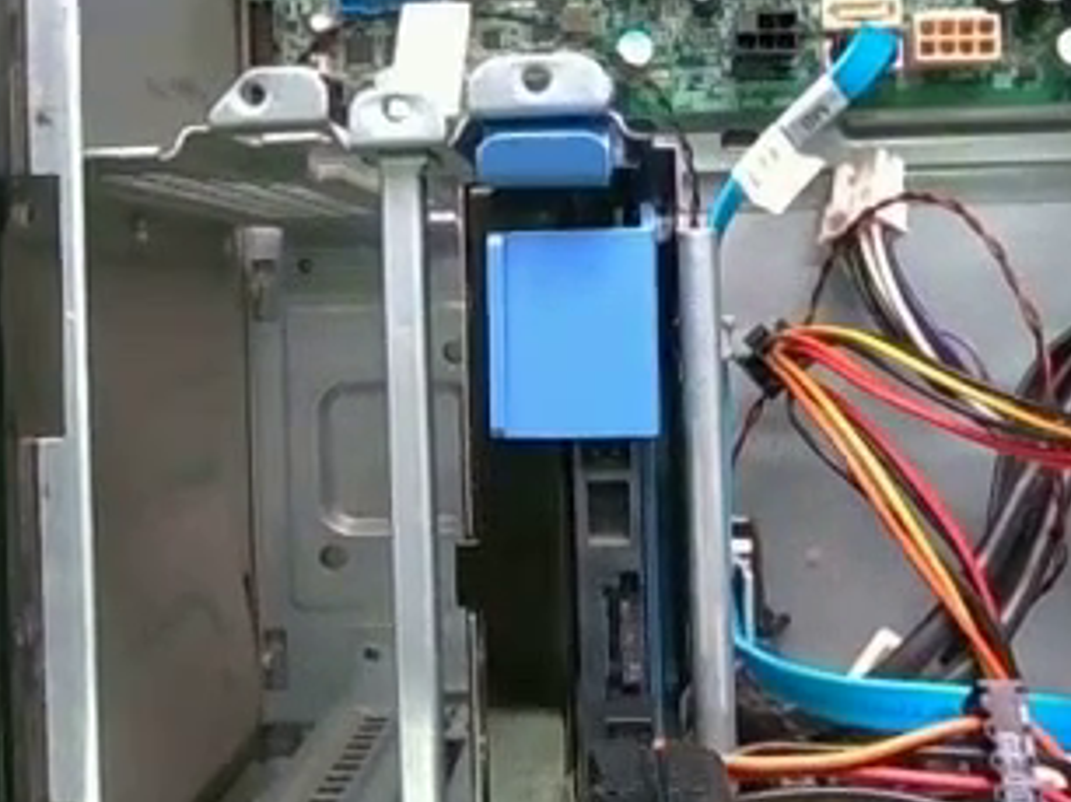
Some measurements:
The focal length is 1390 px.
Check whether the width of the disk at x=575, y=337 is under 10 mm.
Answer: no
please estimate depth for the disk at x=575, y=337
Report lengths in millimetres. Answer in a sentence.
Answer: The disk at x=575, y=337 has a depth from the camera of 174 mm.
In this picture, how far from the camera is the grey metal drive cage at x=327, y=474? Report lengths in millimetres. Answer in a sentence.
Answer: Along the camera's viewing axis, the grey metal drive cage at x=327, y=474 is 331 mm out.
